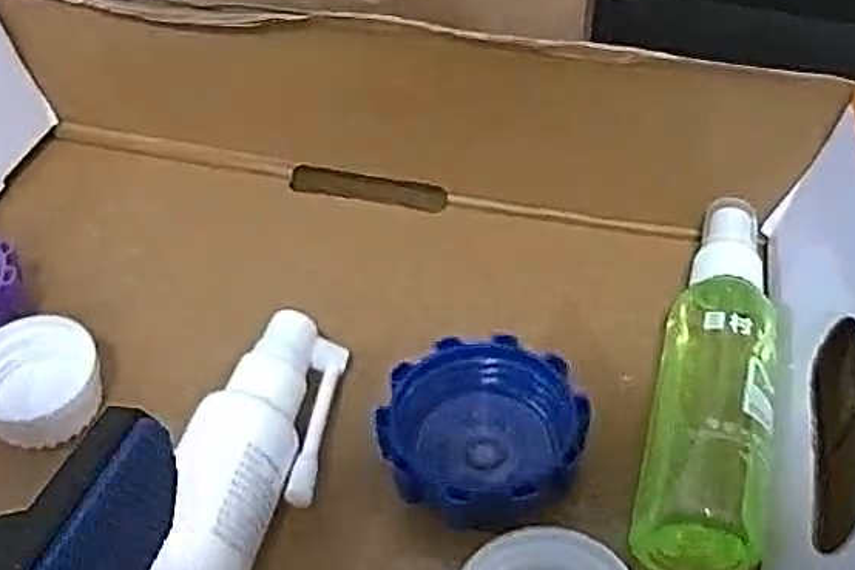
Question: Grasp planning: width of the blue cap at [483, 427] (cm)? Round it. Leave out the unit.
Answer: 5

